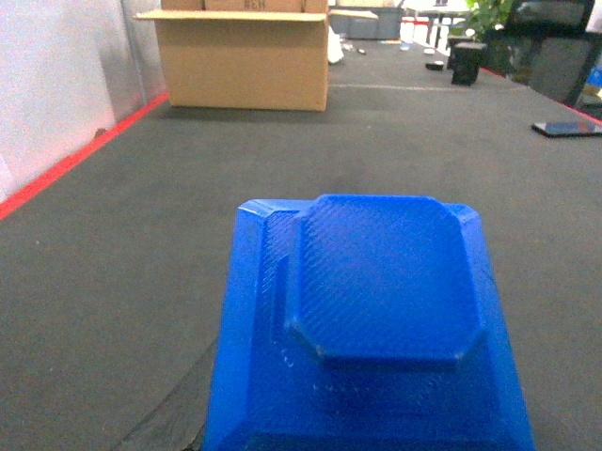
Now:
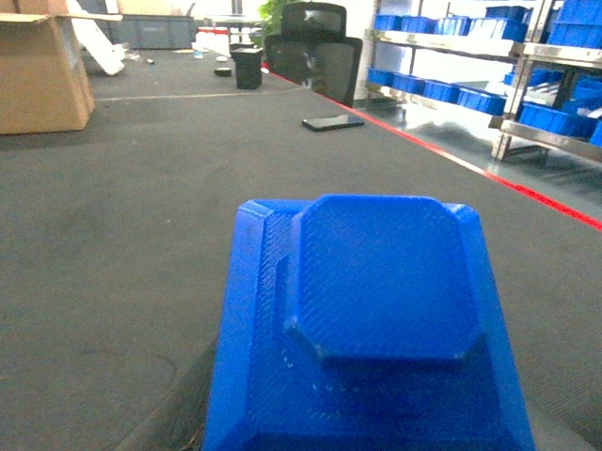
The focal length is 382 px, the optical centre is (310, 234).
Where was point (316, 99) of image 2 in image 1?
[542, 101]
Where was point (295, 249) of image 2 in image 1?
moved
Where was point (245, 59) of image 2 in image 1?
[467, 55]
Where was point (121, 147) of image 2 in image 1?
[359, 130]
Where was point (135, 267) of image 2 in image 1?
hidden
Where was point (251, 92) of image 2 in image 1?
[468, 88]
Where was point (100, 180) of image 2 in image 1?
[349, 157]
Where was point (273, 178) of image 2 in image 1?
[509, 178]
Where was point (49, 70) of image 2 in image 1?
[313, 59]
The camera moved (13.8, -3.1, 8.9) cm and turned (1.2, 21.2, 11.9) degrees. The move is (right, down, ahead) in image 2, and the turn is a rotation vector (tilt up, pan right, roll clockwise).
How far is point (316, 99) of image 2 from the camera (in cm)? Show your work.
Same point in image 1: (542, 101)
Lens distortion: small
Without the rotation = (542, 101) rotated by (-1.2, -21.2, -11.9) degrees = (352, 100)
Shift in x = 352 - 316 = 36 px
Pixels from centre = 352 - 310 = 42 px
Depth = (focal length × move right - pixels from centre × move ahead) / shift = (382 × 13.8 - 42 × 8.9) / 36 = (5271.6 - 373.8) / 36 = 4897.8 / 36 = 136.1 cm
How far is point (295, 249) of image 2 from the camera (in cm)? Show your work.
Same point in image 1: it moved, so can't triangulate
Depth ≈ 6.4 cm
